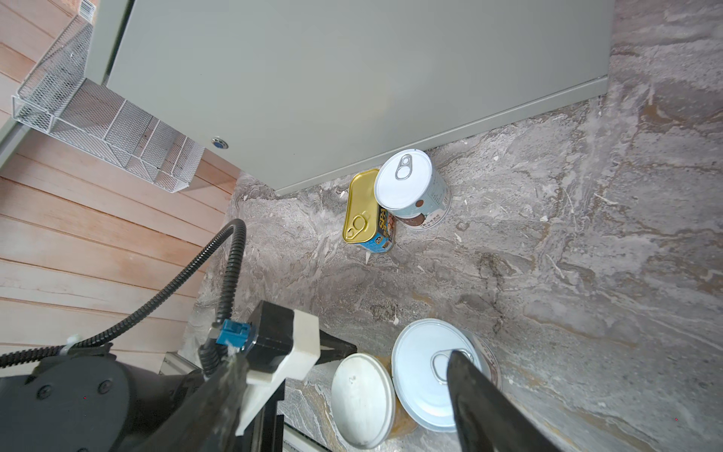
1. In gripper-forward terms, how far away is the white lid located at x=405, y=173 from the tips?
227 mm
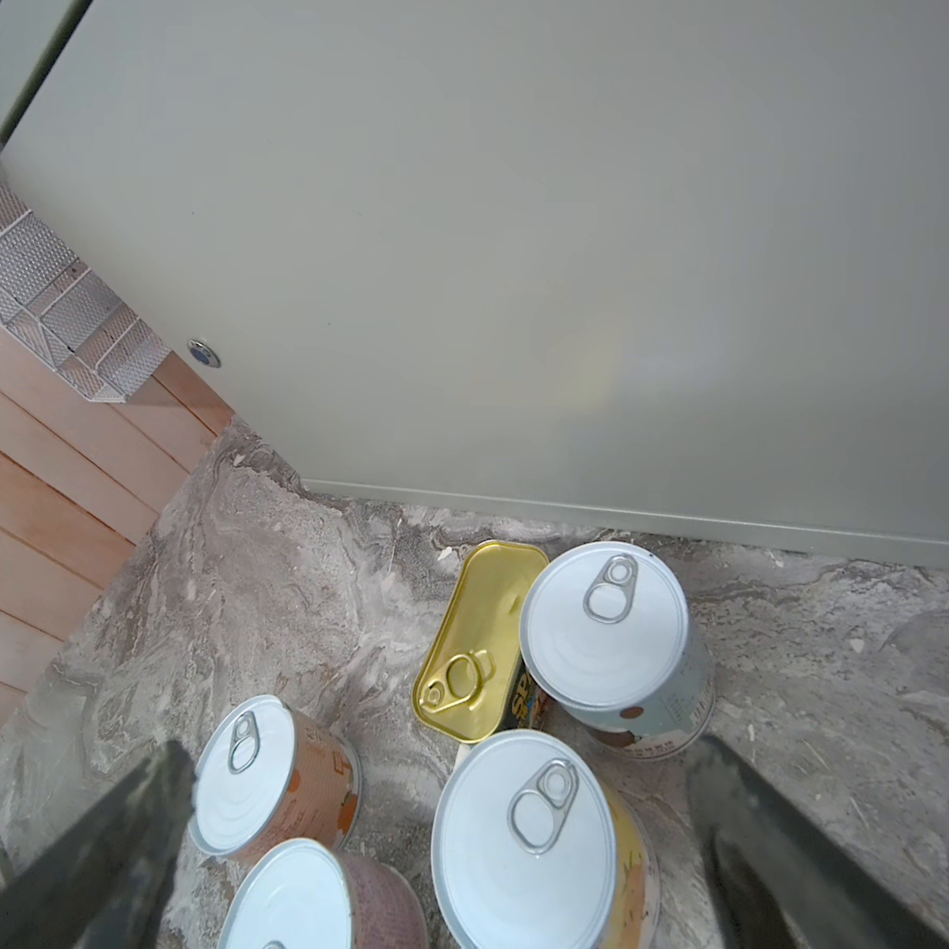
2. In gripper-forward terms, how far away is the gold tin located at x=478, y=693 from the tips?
123 mm
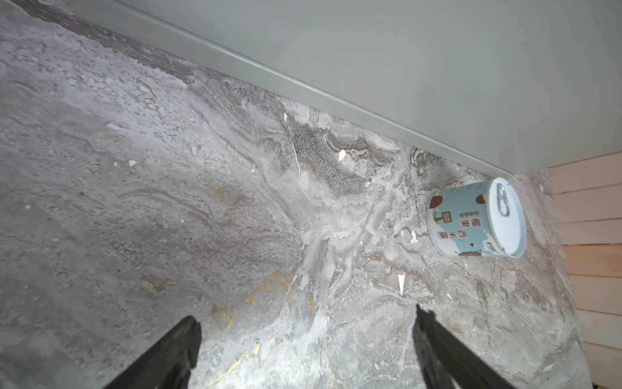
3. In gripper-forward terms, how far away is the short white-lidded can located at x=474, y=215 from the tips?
120 mm
